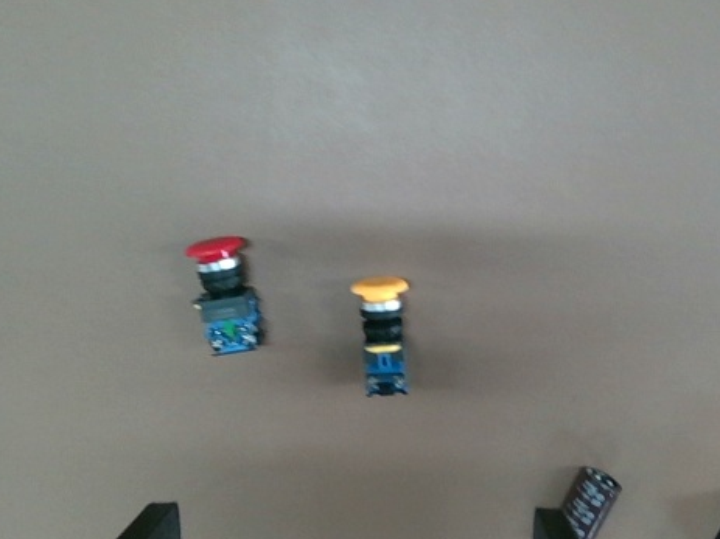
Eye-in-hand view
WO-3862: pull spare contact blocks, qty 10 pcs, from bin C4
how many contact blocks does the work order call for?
10 pcs
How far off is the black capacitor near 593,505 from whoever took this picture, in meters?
0.430
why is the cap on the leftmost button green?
It isn't green, the leftmost button's cap is red.
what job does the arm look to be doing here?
Probably picking up or sorting electrical parts
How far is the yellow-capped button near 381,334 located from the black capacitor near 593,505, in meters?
0.208
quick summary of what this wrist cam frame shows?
Two push buttons, one red-capped and one yellow-capped, lie on a plain greyish surface, with a black capacitor near the gripper at the bottom right.
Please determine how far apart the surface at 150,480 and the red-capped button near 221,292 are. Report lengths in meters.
0.174
